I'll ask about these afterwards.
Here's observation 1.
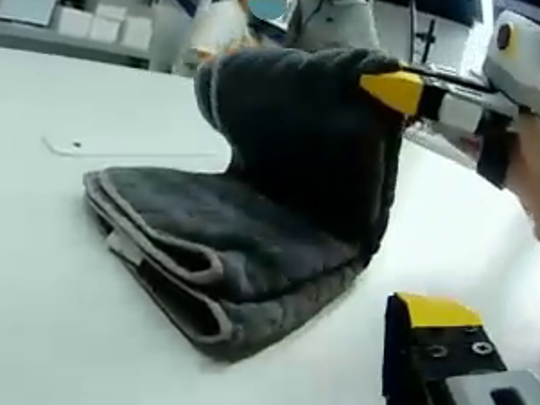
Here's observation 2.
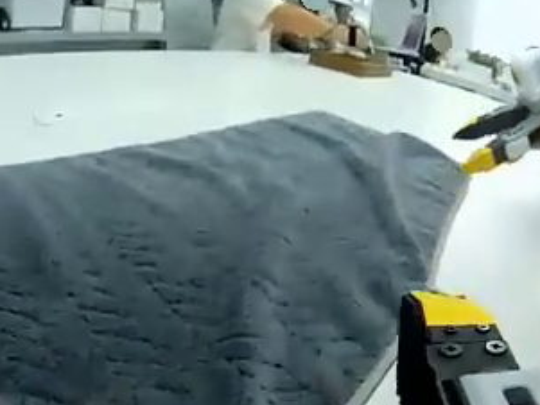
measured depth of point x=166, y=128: 0.479 m
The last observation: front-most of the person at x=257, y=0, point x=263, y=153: point x=263, y=153
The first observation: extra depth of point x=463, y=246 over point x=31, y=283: 0.355 m
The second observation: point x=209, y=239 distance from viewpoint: 0.269 m
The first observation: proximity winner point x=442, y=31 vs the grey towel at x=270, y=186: the grey towel at x=270, y=186
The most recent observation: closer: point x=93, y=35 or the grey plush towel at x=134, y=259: the grey plush towel at x=134, y=259
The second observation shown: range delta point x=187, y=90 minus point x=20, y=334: 0.540 m
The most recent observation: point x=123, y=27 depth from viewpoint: 2.310 m
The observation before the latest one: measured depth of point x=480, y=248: 0.546 m
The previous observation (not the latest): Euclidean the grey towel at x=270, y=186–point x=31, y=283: 0.217 m
